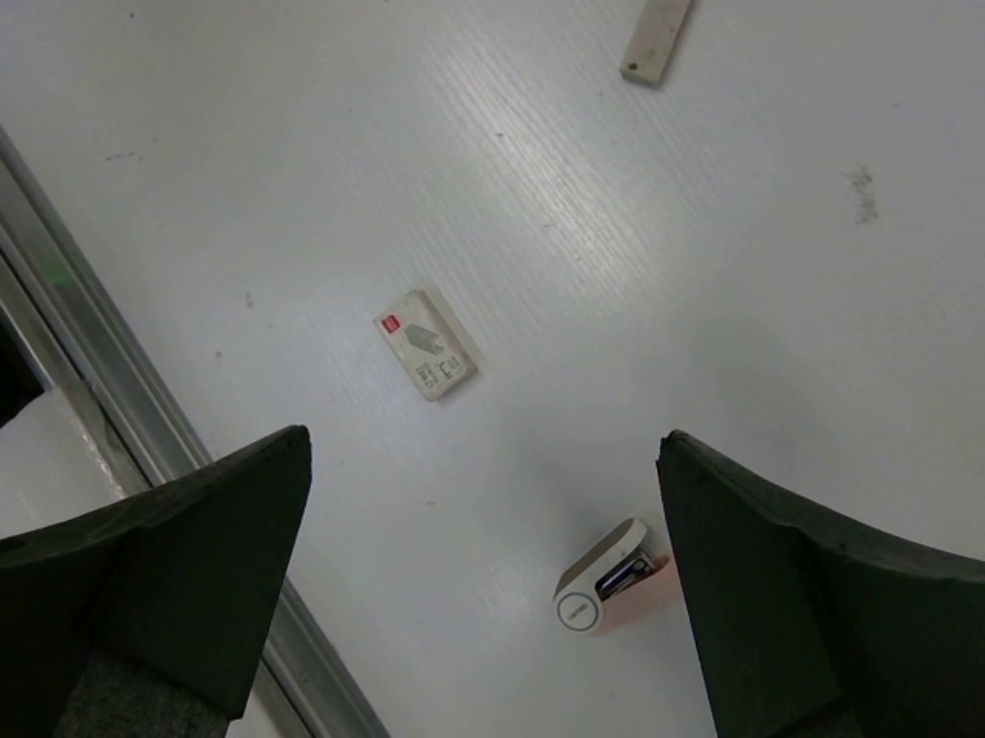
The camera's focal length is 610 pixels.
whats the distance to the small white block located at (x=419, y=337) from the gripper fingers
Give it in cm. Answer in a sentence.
That's about 18.5 centimeters.
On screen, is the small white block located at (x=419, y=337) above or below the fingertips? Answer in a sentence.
The small white block located at (x=419, y=337) appears above the fingertips in the 2D image.
